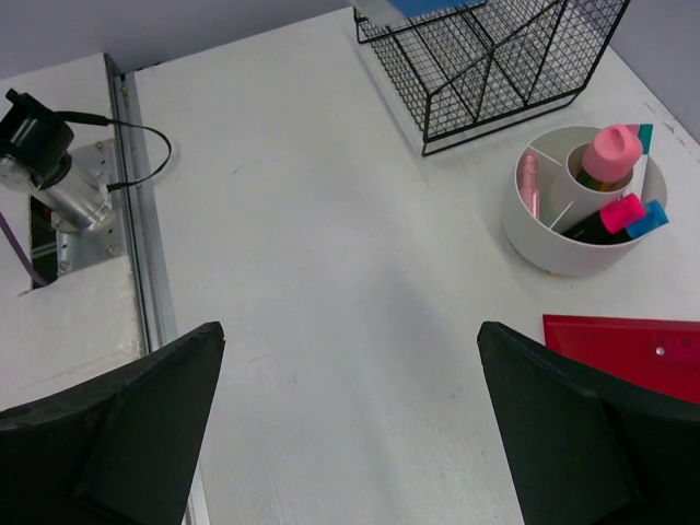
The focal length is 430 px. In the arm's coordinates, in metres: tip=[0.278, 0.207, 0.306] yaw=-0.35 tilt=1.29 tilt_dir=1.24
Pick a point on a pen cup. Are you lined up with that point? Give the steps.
Pen cup: at (552, 252)
Going straight down, the gripper lands at: (374, 424)
Offset right in the image ≈ 0.188 m
Offset up in the image ≈ 0.155 m
Image right, in the arm's axes = (cos(yaw), sin(yaw)) = (cos(-0.35), sin(-0.35)) = (0.939, -0.343)
Image up, in the arm's axes = (-sin(yaw), cos(yaw)) = (0.343, 0.939)
Move = offset right × image right + offset up × image up = 0.188 × (0.939, -0.343) + 0.155 × (0.343, 0.939) = (0.230, 0.081) m
New position = tip + move = (0.278, 0.207) + (0.230, 0.081) = (0.508, 0.288) m
Length of the move = √(0.230² + 0.081²) = 0.244 m
Lined up (within 0.02 m)? 0.244 ≥ 0.02, so no
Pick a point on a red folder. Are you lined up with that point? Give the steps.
Red folder: at (652, 354)
Going straight down, the gripper lands at: (374, 424)
Offset right in the image ≈ 0.289 m
Offset up in the image ≈ 0.060 m
Image right, in the arm's axes = (cos(yaw), sin(yaw)) = (cos(-0.35), sin(-0.35)) = (0.939, -0.343)
Image up, in the arm's axes = (-sin(yaw), cos(yaw)) = (0.343, 0.939)
Move = offset right × image right + offset up × image up = 0.289 × (0.939, -0.343) + 0.060 × (0.343, 0.939) = (0.292, -0.043) m
New position = tip + move = (0.278, 0.207) + (0.292, -0.043) = (0.570, 0.164) m
Length of the move = √(0.292² + (-0.043)²) = 0.295 m
Lined up (within 0.02 m)? 0.295 ≥ 0.02, so no
